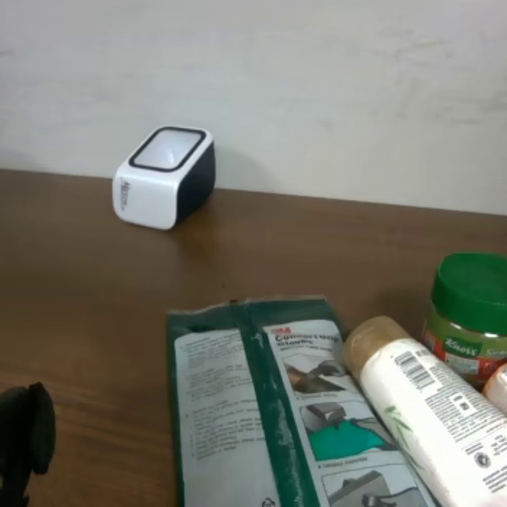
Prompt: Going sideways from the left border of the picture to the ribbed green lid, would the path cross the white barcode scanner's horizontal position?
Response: Yes

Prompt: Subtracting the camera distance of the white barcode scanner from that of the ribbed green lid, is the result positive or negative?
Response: Negative

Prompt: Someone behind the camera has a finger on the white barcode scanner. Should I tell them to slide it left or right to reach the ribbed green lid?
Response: Right

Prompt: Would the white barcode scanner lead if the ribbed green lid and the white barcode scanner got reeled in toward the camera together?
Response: No

